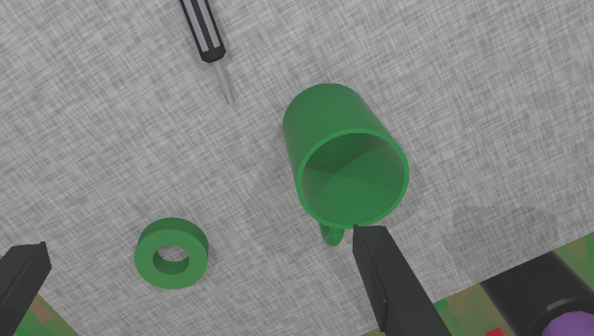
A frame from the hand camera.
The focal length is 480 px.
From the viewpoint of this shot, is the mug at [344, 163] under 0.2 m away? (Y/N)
N
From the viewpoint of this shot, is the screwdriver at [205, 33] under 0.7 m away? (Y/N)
Y
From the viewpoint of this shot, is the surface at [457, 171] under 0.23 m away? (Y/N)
N
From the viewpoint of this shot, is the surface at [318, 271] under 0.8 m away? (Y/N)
Y
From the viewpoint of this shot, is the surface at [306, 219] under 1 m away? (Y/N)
Y
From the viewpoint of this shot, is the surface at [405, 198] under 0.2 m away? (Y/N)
N
